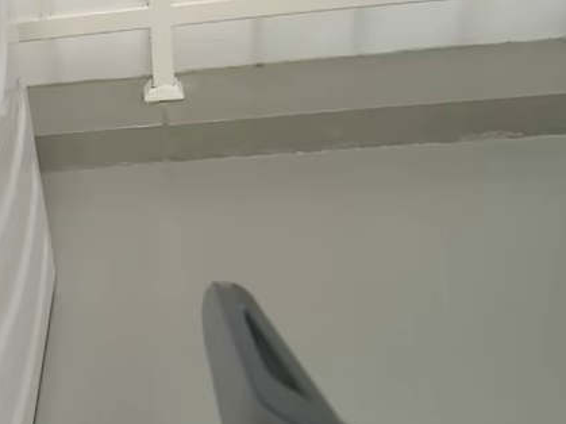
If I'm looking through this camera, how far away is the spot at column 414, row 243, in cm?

around 98.9 cm

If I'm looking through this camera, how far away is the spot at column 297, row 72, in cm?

around 133.7 cm

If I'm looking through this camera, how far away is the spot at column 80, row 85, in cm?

around 125.0 cm

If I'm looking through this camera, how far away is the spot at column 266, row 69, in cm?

around 135.2 cm

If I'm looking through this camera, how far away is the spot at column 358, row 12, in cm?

around 137.4 cm

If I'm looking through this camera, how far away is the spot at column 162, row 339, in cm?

around 79.6 cm

